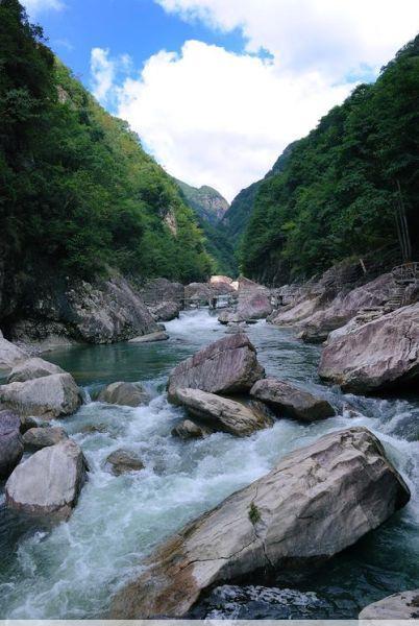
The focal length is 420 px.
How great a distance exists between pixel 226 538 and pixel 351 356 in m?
8.14

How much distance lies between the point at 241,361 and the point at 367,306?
1058cm

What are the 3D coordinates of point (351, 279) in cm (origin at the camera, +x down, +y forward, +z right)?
(-226, 2778, 949)

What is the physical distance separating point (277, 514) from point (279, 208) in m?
60.8

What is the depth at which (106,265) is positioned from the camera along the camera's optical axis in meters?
27.4

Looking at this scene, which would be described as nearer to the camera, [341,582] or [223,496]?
[341,582]

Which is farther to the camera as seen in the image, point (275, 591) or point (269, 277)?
point (269, 277)

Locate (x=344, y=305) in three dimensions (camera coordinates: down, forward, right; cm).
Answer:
(-40, 2119, 687)

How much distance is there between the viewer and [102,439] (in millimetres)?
8969

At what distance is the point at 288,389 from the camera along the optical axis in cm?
969

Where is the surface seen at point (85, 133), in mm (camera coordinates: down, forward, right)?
(-17091, 39594, -11741)

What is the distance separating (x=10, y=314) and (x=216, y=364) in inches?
531

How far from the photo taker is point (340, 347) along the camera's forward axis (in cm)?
1238

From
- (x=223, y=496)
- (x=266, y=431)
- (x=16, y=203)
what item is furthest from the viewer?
(x=16, y=203)

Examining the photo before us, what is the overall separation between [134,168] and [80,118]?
2123cm

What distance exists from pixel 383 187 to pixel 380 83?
654 centimetres

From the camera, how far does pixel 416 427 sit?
8.41 meters

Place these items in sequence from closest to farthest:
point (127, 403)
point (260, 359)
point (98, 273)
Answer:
point (127, 403)
point (260, 359)
point (98, 273)

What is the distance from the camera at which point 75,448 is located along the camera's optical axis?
7340 millimetres

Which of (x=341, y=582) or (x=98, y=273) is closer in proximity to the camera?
(x=341, y=582)

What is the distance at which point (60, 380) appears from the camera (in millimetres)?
10680

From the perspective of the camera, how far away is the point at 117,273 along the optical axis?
29.2 m

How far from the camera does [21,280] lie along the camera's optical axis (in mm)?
20516
